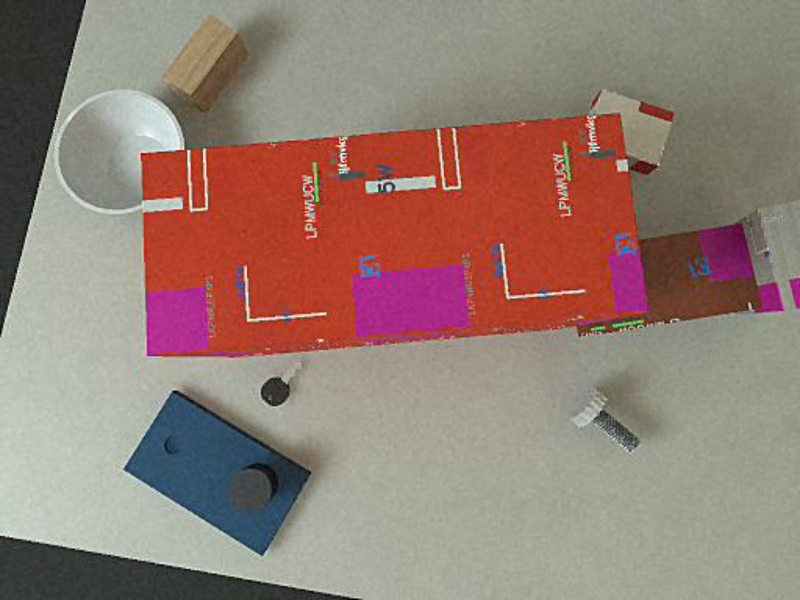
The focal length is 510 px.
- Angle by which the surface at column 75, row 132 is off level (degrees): 67
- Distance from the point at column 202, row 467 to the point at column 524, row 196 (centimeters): 27.9
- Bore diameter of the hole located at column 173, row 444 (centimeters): 1.2
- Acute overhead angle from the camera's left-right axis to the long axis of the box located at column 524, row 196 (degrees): 5
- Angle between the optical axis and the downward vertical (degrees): 7
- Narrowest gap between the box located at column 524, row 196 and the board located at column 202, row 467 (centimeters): 4.2
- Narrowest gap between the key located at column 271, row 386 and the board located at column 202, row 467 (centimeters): 2.5
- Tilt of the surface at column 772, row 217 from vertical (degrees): 74
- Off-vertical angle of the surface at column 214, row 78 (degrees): 1
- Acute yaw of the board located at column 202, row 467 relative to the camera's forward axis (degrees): 59
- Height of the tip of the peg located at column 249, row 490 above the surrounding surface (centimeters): 1.9
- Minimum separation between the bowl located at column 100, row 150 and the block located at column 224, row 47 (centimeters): 1.6
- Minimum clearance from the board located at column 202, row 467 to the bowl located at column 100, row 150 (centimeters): 12.7
